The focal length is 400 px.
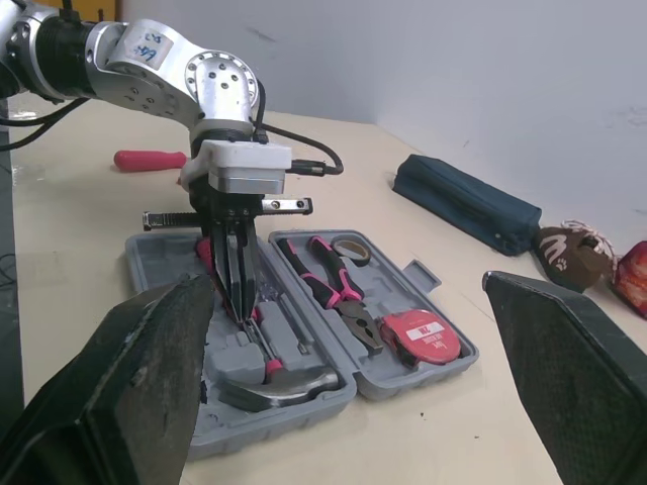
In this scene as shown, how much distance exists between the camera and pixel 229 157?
247 mm

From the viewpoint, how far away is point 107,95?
0.311m

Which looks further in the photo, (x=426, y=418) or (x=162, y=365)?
(x=426, y=418)

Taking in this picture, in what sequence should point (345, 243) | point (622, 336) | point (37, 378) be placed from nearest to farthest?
point (622, 336), point (37, 378), point (345, 243)

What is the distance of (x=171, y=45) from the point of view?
0.966 feet

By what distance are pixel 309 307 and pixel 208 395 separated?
4.37 inches

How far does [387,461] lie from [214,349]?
133mm

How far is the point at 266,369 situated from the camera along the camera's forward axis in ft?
0.871

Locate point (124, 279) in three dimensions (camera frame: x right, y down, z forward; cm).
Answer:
(-15.7, 2.7, 31.4)

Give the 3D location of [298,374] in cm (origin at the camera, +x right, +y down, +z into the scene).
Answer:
(-1.7, 8.6, 26.7)

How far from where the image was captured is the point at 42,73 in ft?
0.999

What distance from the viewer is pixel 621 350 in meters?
0.061

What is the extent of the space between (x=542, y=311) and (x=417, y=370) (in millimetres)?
246

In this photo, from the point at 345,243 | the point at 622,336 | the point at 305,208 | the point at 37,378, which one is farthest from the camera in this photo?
the point at 345,243

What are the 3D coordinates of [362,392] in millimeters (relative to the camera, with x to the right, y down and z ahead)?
(27, 104, 282)

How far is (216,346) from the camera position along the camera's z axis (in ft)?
0.887

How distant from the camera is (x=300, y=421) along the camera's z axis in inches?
9.55

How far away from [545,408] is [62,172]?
0.485 meters

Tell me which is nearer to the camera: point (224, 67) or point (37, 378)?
point (37, 378)

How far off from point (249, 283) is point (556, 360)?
0.243m

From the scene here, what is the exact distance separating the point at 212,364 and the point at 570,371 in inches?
8.94

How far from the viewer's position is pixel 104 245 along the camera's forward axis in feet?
1.122

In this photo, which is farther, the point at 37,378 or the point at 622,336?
the point at 37,378
